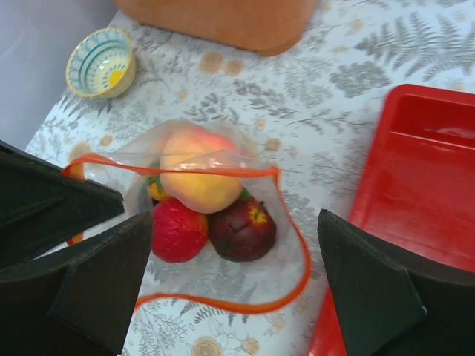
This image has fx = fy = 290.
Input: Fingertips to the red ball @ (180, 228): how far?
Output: Something like 14.1 cm.
